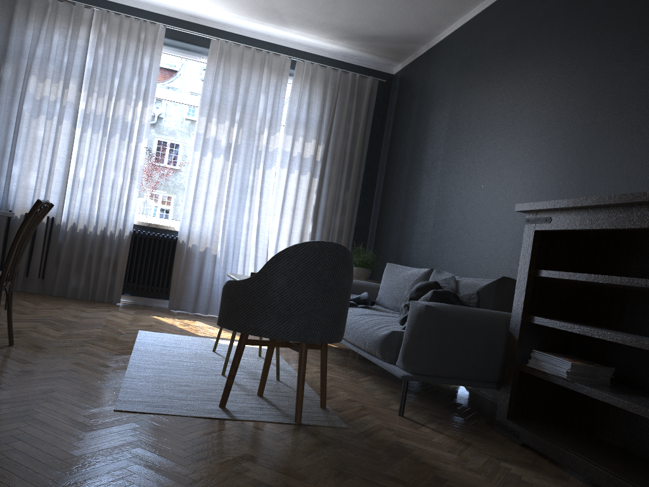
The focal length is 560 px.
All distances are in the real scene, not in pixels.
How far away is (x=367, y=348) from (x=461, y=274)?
133cm

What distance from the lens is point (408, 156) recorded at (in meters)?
5.62

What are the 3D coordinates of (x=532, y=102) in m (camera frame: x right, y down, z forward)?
(1.38, -1.00, 3.73)

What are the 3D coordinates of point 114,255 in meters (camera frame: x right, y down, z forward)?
(-2.04, 0.03, 5.45)

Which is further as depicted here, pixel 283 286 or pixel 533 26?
pixel 533 26

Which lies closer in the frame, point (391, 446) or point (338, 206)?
point (391, 446)

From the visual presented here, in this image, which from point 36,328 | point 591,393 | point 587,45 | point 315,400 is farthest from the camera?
point 36,328

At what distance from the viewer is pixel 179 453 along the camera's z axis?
1915mm

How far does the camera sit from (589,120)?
317 cm

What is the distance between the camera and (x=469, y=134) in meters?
4.48

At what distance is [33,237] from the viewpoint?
5.30m

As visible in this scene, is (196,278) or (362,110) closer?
(196,278)

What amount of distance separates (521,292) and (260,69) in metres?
3.98

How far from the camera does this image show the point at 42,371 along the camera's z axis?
8.72 feet

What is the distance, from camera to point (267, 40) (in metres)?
5.99

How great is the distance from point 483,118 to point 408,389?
2141 mm

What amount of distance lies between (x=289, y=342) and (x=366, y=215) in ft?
12.7

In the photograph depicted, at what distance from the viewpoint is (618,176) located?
289 centimetres

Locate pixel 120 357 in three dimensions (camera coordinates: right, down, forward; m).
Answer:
(-1.17, 0.60, 3.21)

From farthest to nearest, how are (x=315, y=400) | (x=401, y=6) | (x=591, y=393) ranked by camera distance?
(x=401, y=6) > (x=315, y=400) > (x=591, y=393)

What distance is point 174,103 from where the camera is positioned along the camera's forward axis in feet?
19.6

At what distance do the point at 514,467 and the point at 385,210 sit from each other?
3923 millimetres

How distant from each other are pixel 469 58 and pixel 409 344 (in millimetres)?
2863
